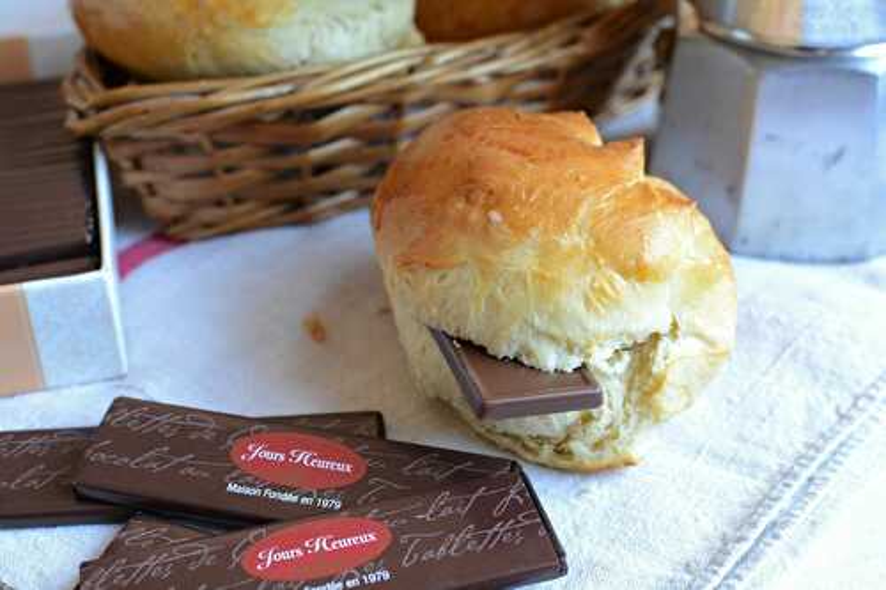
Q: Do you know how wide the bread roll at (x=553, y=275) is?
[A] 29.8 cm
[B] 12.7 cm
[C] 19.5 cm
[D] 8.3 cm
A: D
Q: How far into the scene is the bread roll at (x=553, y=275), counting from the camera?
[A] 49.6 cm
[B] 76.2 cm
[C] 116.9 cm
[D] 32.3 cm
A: D
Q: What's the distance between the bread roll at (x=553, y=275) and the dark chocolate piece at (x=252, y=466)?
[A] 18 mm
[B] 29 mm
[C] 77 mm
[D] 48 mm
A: C
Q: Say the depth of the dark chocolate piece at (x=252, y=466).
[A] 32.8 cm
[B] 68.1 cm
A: A
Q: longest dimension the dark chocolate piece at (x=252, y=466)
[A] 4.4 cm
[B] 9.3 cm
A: B
